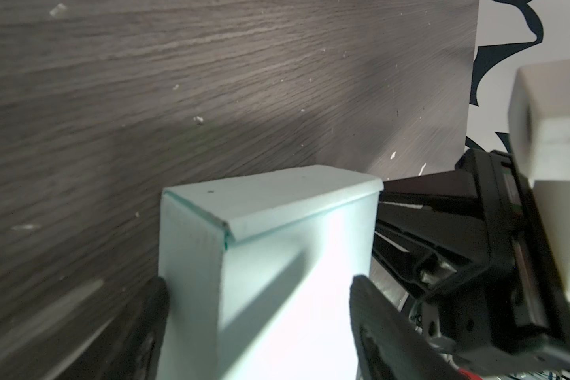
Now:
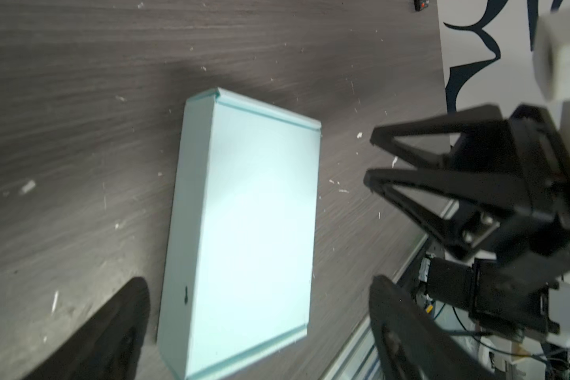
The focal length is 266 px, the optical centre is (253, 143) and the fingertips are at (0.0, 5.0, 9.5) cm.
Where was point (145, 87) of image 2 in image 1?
[82, 185]
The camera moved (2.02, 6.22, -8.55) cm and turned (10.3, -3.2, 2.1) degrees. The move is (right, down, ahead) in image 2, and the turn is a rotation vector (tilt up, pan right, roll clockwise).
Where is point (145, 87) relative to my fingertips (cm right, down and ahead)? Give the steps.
Same point in image 1: (82, 185)
Lens distortion: small
With the camera's turn undone = (82, 185) rotated by (-10.3, 3.2, -2.1) degrees = (97, 240)
Shift in y = 240 - 87 = 153 px
Pixels from centre = 240 - 143 = 97 px
Depth = (focal length * move down - pixels from centre * move ahead) / shift = (266 * 6.22 - 97 * (-8.55)) / 153 = (1654.52 - (-829.35)) / 153 = 2483.87 / 153 = 16.2 cm
Right of the camera: about -6.6 cm
Down from the camera: about -3.2 cm
From the fingertips = (right, down, depth) - fingertips = (-6.6, -3.2, 16.2) - (0.0, 5.0, 9.5) = (-6.6, -8.2, 6.7) cm
Between the fingers? no
